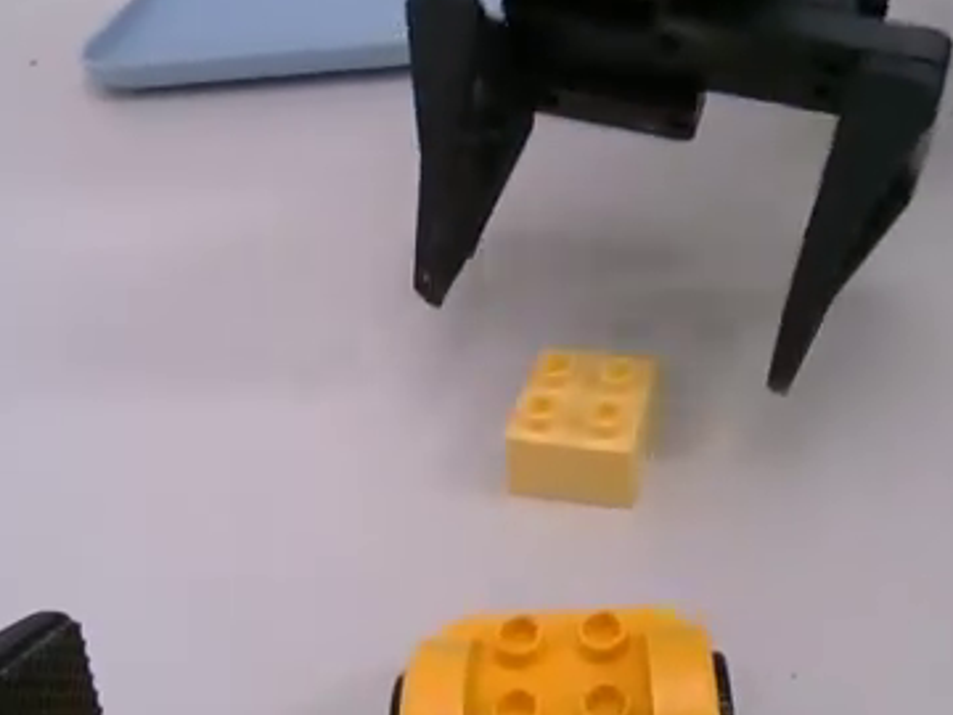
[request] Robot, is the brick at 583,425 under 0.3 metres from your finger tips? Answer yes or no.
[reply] Yes.
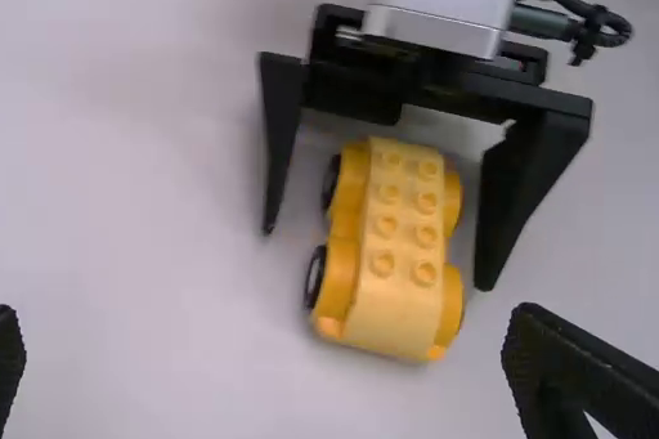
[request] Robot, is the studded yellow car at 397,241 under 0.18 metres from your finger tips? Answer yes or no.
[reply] Yes.
